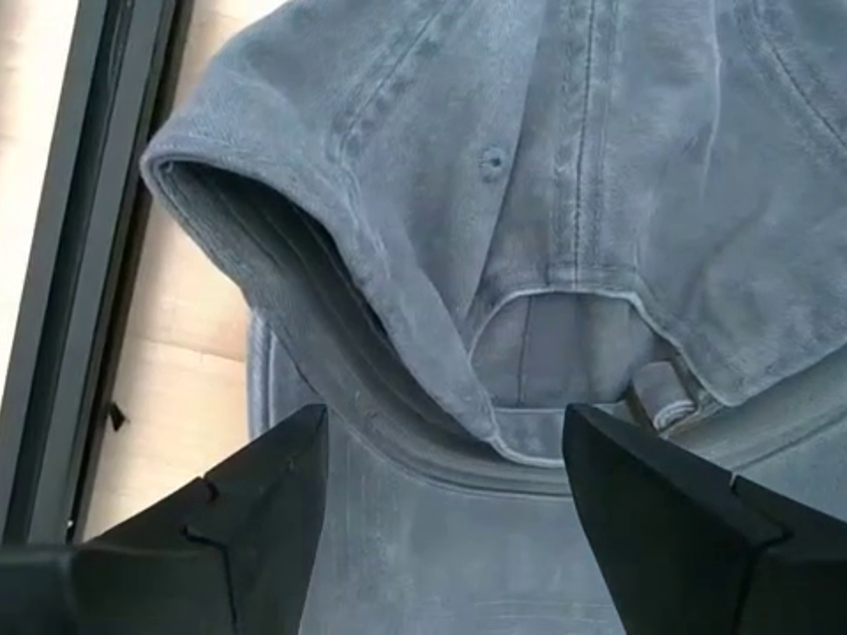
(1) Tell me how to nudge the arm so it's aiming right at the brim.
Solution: right by 6 mm, down by 59 mm
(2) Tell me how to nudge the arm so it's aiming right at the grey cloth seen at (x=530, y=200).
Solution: right by 27 mm, up by 34 mm
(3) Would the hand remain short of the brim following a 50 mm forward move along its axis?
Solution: no
